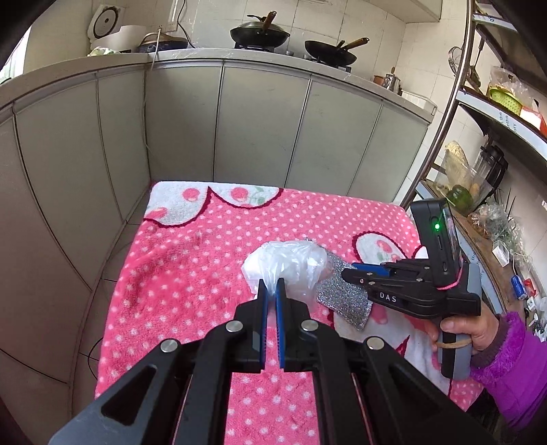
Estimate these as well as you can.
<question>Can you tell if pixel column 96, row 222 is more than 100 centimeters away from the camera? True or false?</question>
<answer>False</answer>
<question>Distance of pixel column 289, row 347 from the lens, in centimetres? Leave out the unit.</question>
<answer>7.1</answer>
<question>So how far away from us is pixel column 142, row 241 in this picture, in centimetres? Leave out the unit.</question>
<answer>24.1</answer>
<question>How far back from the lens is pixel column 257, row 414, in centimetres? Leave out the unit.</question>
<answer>13.6</answer>
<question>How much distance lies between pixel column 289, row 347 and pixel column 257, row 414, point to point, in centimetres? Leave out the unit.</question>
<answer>13.7</answer>
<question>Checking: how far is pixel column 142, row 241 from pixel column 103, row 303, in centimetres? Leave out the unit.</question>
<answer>60.7</answer>
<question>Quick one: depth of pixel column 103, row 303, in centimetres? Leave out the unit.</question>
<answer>56.3</answer>
